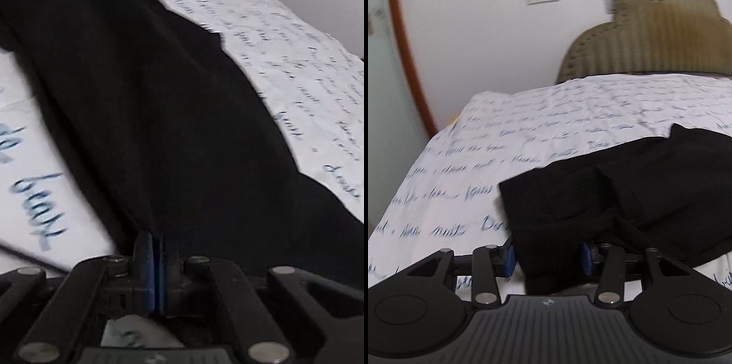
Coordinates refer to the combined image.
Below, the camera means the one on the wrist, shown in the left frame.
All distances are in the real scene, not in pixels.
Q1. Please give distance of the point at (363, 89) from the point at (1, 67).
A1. 64.7 cm

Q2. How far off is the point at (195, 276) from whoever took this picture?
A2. 10.1 cm

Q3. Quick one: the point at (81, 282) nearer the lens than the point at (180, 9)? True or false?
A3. True

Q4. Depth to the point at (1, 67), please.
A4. 20.9 cm

